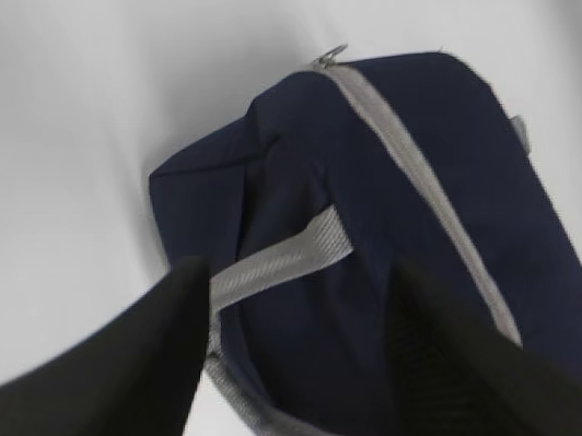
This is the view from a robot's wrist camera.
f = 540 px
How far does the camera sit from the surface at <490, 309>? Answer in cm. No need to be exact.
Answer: 24 centimeters.
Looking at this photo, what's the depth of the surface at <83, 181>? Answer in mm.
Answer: 393 millimeters.
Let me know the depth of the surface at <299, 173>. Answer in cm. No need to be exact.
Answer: 23 centimeters.
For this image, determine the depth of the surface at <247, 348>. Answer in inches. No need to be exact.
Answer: 11 inches.
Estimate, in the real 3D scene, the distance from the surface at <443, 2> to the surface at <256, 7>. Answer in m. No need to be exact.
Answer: 0.19 meters.
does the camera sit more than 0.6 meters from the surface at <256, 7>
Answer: No.
